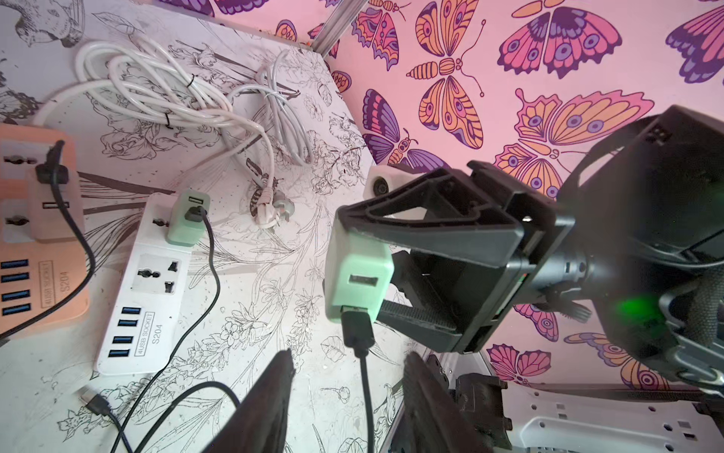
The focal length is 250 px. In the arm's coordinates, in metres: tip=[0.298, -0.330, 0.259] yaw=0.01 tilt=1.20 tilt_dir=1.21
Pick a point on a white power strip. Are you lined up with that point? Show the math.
White power strip: pixel (137, 346)
Where the gripper would land, going straight down: (178, 387)
Error right in the picture: about -0.047 m
Error up in the picture: about 0.026 m
Picture right, in the arm's axes = (cos(yaw), sin(yaw)) = (cos(0.01), sin(0.01)) = (1.000, 0.010)
Picture up, in the arm's axes = (-sin(yaw), cos(yaw)) = (-0.010, 1.000)
Move = error right * picture right + error up * picture up = -0.047 * (1.000, 0.010) + 0.026 * (-0.010, 1.000) = (-0.047, 0.026) m
New position = tip + move = (0.298, -0.330) + (-0.047, 0.026) = (0.251, -0.304) m
Length of the move = sqrt((-0.047)^2 + 0.026^2) = 0.054 m
Lined up (within 0.02 m)? 0.054 >= 0.02, so no
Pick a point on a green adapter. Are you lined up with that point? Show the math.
Green adapter: pixel (187, 227)
Where the gripper would land, going straight down: (178, 387)
Error right in the picture: about -0.049 m (measured parallel to the ground, though from here the point appears right of the landing spot)
Error up in the picture: about 0.114 m
Picture right, in the arm's axes = (cos(yaw), sin(yaw)) = (cos(0.01), sin(0.01)) = (1.000, 0.010)
Picture up, in the arm's axes = (-sin(yaw), cos(yaw)) = (-0.010, 1.000)
Move = error right * picture right + error up * picture up = -0.049 * (1.000, 0.010) + 0.114 * (-0.010, 1.000) = (-0.050, 0.114) m
New position = tip + move = (0.298, -0.330) + (-0.050, 0.114) = (0.248, -0.216) m
Length of the move = sqrt((-0.050)^2 + 0.114^2) = 0.124 m
Lined up (within 0.02 m)? 0.124 >= 0.02, so no
